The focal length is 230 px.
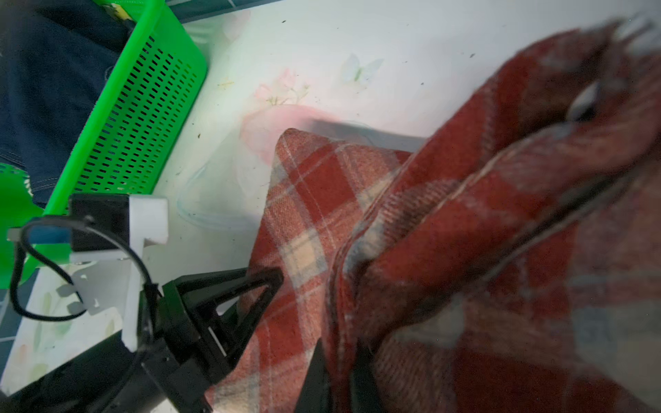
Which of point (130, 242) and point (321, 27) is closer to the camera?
point (130, 242)

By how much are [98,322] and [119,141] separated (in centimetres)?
23.7

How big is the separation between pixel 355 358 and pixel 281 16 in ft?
1.25

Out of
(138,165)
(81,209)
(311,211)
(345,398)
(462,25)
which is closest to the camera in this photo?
(345,398)

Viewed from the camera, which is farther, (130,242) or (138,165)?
(138,165)

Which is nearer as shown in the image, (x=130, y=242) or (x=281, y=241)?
(x=130, y=242)

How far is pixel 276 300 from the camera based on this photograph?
20.3 centimetres

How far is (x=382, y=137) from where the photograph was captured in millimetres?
226

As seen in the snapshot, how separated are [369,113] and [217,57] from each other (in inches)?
10.22

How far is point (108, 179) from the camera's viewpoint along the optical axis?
0.27 metres

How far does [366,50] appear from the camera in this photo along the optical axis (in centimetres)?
25.3

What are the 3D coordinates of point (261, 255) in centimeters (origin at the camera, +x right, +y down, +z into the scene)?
(-6.9, 3.5, 21.5)

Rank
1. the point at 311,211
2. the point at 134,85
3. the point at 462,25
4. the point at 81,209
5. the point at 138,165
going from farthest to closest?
1. the point at 138,165
2. the point at 134,85
3. the point at 462,25
4. the point at 311,211
5. the point at 81,209

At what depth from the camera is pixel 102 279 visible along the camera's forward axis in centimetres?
14.4

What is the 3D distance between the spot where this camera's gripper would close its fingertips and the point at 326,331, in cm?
1.8

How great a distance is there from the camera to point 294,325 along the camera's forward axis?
0.19 meters

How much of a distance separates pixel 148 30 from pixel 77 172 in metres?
0.16

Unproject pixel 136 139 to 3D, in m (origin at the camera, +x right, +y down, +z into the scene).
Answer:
(-0.242, -0.086, 0.281)

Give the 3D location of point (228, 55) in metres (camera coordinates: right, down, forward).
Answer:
(-0.154, -0.214, 0.332)

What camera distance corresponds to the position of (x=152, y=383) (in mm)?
137

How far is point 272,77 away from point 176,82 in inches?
4.90

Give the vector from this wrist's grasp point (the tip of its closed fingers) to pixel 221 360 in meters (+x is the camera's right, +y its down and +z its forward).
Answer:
(-0.074, 0.038, 0.058)

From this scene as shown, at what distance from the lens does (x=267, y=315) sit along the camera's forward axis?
8.03 inches

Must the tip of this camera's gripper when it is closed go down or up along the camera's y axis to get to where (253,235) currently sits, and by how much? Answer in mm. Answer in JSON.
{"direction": "up", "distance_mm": 29}

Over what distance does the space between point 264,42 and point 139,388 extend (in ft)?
1.18

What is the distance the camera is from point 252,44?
318mm

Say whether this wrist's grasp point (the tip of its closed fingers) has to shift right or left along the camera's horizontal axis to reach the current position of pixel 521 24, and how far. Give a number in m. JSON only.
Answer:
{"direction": "right", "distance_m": 0.163}
